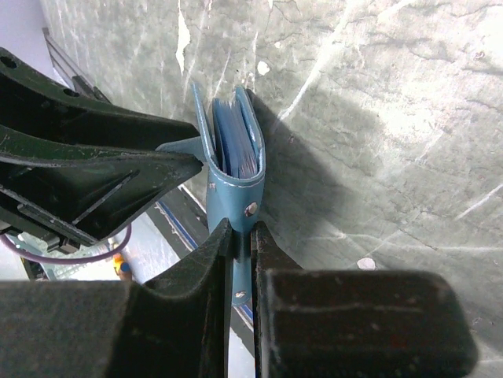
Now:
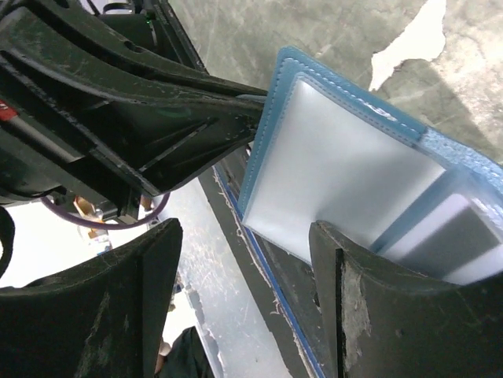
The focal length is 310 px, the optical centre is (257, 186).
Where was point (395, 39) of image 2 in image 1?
[178, 41]
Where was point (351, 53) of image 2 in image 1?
[170, 59]
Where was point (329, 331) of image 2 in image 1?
on the gripper
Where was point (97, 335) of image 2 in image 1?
on the gripper
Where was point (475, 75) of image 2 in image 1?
[201, 39]
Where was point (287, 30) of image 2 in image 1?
[147, 65]
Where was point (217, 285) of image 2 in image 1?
hidden
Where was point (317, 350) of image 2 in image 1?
hidden
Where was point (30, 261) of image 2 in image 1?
out of view
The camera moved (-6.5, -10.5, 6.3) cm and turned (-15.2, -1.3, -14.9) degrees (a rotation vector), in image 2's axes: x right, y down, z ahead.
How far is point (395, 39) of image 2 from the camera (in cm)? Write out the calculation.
Same point in image 1: (178, 41)
Lens distortion: small
With the camera's turn undone = (178, 41) rotated by (15.2, 1.3, 14.9) degrees = (230, -94)
Shift in x = 230 - 395 = -165 px
Pixels from centre = 230 - 257 = -27 px
Depth = (focal length * move right - pixels from centre * move ahead) / shift = (310 * (-6.5) - (-27) * 6.3) / (-165) = (-2015 - (-170.1)) / (-165) = -1844.9 / (-165) = 11.2 cm
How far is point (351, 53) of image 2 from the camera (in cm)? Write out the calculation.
Same point in image 1: (170, 59)
Lens distortion: small
With the camera's turn undone = (170, 59) rotated by (15.2, 1.3, 14.9) degrees = (216, -72)
Shift in x = 216 - 351 = -135 px
Pixels from centre = 216 - 257 = -41 px
Depth = (focal length * move right - pixels from centre * move ahead) / shift = (310 * (-6.5) - (-41) * 6.3) / (-135) = (-2015 - (-258.3)) / (-135) = -1756.7 / (-135) = 13.0 cm
